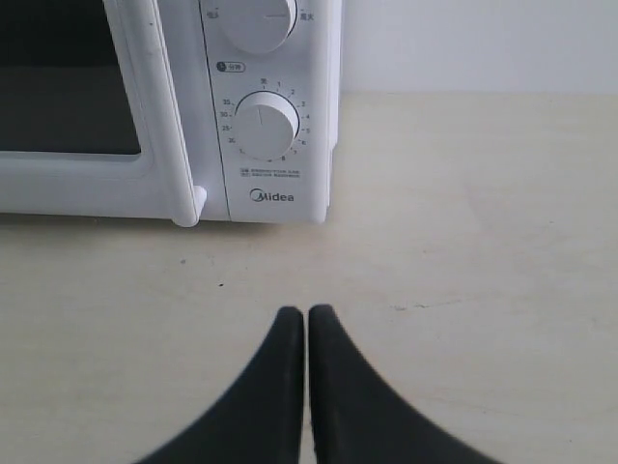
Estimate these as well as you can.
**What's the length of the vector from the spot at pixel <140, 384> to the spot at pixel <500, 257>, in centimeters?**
About 28.3 centimeters, straight-line.

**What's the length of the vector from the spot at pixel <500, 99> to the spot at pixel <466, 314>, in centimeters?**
About 40.6 centimeters, straight-line.

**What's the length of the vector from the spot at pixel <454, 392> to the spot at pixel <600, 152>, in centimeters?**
About 37.3 centimeters, straight-line.

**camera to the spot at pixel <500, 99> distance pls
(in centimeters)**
The spot at pixel <500, 99> sits about 64.3 centimeters away.

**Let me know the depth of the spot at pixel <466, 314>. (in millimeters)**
Depth: 338 millimeters.

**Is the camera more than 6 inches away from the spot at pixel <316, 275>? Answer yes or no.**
yes

